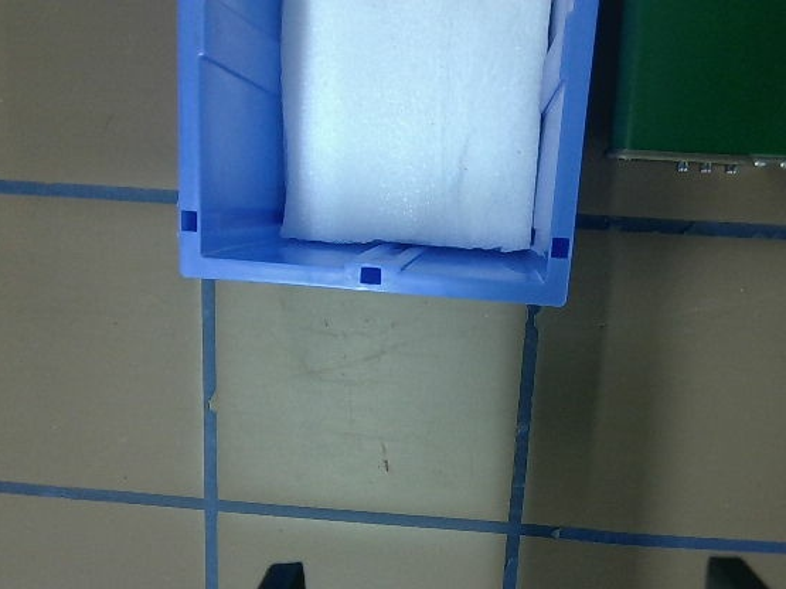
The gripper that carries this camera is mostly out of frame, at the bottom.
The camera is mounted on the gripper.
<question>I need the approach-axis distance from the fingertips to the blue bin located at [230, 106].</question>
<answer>215 millimetres</answer>
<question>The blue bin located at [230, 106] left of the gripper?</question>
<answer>Yes</answer>
